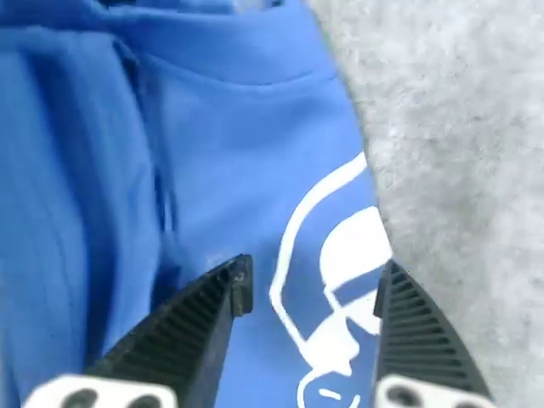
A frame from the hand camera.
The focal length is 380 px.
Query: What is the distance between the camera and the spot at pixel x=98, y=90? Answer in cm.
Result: 13.7
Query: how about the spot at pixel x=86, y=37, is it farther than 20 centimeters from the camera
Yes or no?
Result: No
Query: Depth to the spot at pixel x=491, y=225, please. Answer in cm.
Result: 16.6
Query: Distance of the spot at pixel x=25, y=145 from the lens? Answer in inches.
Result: 5.7
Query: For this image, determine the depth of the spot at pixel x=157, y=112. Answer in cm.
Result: 14.1
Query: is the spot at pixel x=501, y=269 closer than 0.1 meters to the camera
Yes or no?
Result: No
